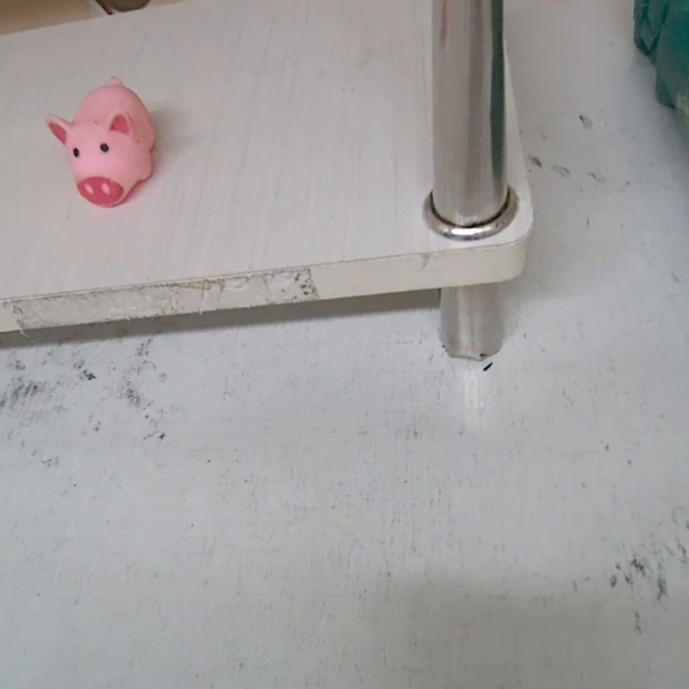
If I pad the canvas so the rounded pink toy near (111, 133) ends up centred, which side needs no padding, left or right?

right

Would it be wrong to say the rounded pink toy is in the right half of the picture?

yes

